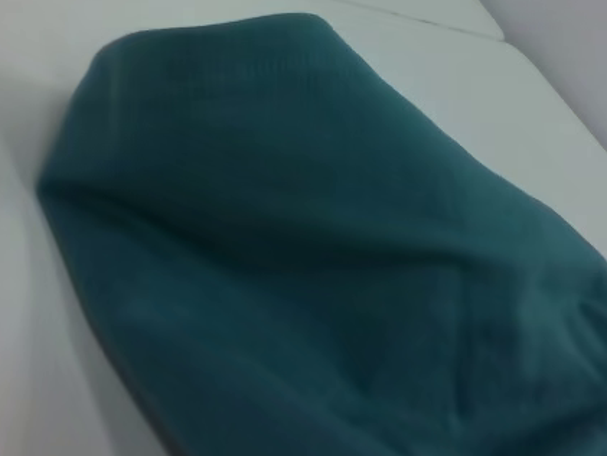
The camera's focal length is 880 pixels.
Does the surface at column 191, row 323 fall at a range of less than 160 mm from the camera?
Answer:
no
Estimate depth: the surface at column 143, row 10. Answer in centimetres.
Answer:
38.7 cm
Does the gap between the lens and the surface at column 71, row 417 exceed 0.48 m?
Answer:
no
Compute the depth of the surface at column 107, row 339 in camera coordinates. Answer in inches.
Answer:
9.8 in
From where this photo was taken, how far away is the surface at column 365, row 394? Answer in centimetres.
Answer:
28.3 cm
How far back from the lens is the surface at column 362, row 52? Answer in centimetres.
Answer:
54.1 cm
